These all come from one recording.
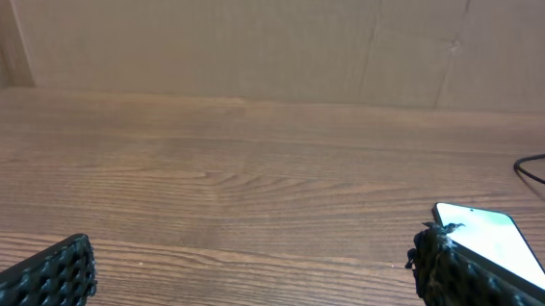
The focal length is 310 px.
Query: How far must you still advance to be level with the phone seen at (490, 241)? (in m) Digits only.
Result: 0.160
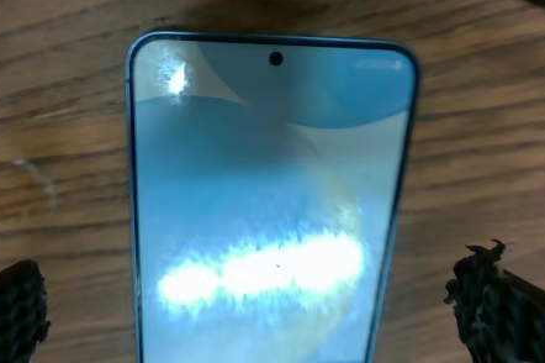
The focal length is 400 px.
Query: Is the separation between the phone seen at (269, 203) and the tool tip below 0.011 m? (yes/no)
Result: no
